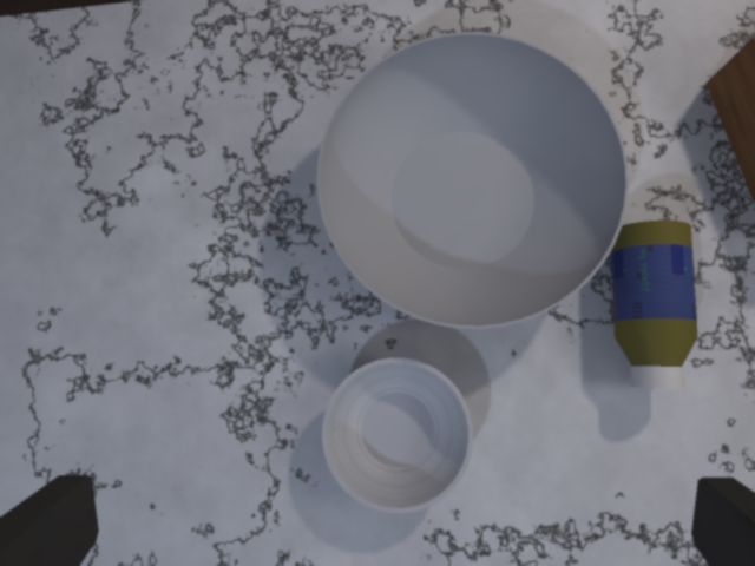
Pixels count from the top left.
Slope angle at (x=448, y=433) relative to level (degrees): 48
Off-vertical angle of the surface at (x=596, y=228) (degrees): 34
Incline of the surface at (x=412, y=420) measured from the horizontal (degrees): 0
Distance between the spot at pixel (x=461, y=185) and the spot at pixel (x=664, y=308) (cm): 15.3
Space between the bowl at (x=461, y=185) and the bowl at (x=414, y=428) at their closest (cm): 2.7
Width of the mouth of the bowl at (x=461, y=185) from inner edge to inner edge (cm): 18.7
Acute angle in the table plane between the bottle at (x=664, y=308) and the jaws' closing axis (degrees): 88
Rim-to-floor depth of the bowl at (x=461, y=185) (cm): 5.1
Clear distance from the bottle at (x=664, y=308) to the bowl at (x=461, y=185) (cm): 1.1
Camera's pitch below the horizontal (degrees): 81
